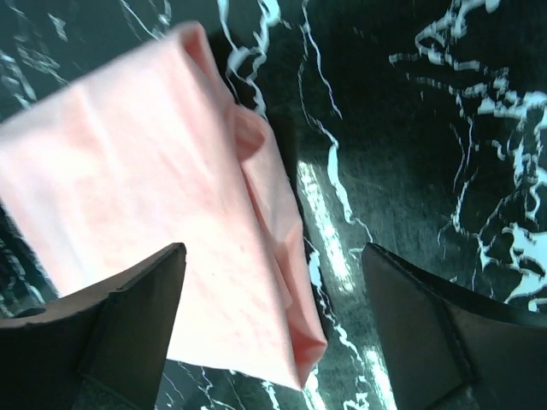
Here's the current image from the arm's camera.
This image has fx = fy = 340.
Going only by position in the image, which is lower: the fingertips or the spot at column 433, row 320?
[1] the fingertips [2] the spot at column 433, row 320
[2] the spot at column 433, row 320
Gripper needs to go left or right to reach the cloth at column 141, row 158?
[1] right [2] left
[2] left
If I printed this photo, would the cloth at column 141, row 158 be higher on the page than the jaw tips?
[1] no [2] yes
[2] yes
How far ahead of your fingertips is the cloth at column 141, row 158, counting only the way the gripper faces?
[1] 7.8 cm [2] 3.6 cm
[1] 7.8 cm
